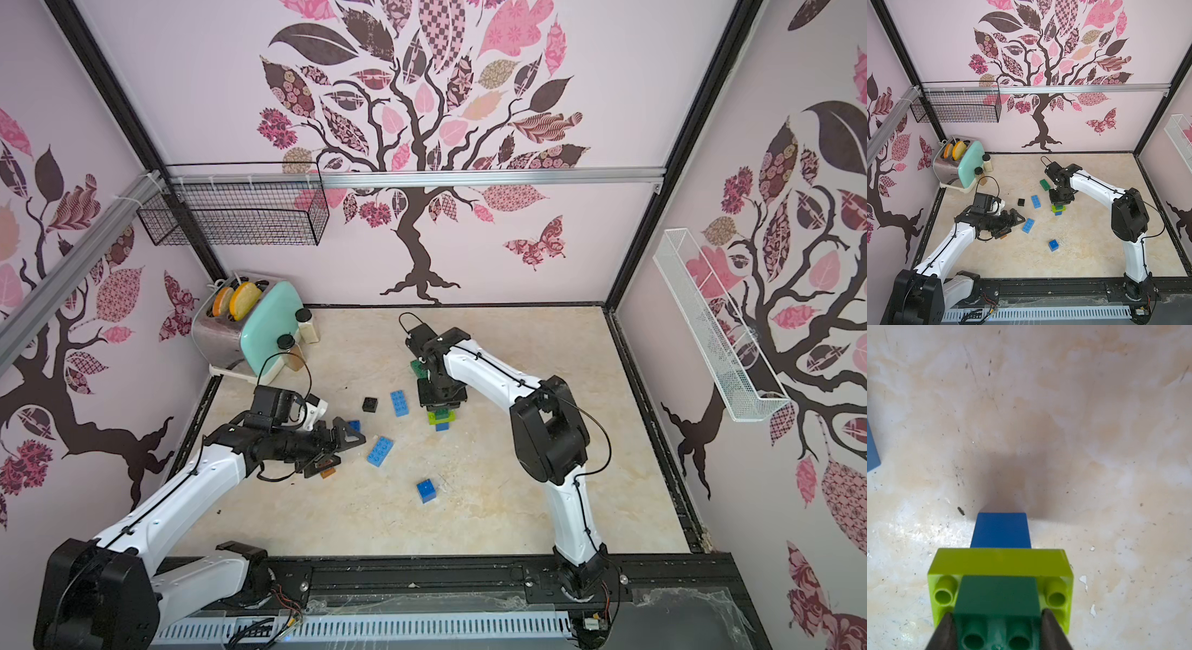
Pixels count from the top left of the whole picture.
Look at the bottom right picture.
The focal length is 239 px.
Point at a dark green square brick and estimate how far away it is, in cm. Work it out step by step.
Location: (998, 596)
Edges: (956, 629), (1039, 632)
Apparent size = sqrt((1039 - 956)**2 + (632 - 629)**2) = 83 px
Physical size ~ 2.9 cm
Distance = focal length * physical size / apparent size = 239 * 2.9 / 83 = 8.4 cm
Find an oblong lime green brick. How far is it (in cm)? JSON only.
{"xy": [999, 564], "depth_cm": 9.8}
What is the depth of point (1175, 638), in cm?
18.3
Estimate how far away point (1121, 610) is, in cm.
17.8
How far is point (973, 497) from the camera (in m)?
0.155
